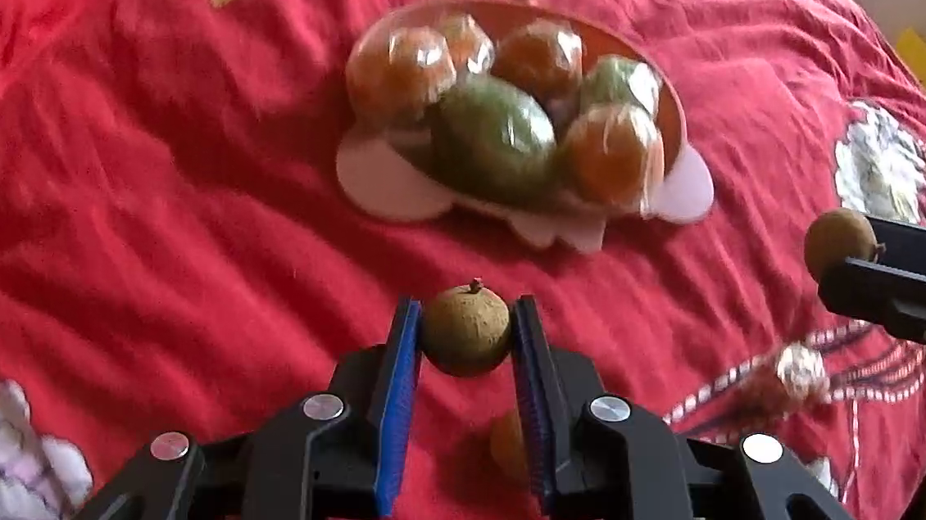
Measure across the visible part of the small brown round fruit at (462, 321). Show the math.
Real size: about 2.2 cm
Opposite edges: (450, 288), (483, 374)
Size in pixels = sqrt((483 - 450)^2 + (374 - 288)^2) = 92 px
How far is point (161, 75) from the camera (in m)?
0.195
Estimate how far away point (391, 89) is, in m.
0.179
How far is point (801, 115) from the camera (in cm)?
26.1
